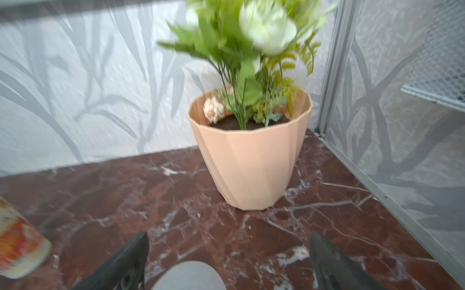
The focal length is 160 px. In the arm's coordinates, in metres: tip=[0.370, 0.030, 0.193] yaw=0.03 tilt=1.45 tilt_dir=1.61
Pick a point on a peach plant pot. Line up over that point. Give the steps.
Peach plant pot: at (249, 160)
Spot straight below the gripper: below the image
Gap right in the image: about 0.023 m
Gap up in the image: about 0.127 m
Image right, in the arm's axes = (cos(yaw), sin(yaw)) = (cos(0.03), sin(0.03)) = (1.000, 0.030)
Image up, in the arm's axes = (-sin(yaw), cos(yaw)) = (-0.030, 1.000)
Move = gap right * image right + gap up * image up = 0.023 * (1.000, 0.030) + 0.127 * (-0.030, 1.000) = (0.019, 0.128) m
Goal = tip + move = (0.370, 0.030) + (0.019, 0.128) = (0.389, 0.158) m
Length of the move = sqrt(0.019^2 + 0.128^2) = 0.129 m
Lined up before the move (within 0.02 m)? 0.129 >= 0.02, so no
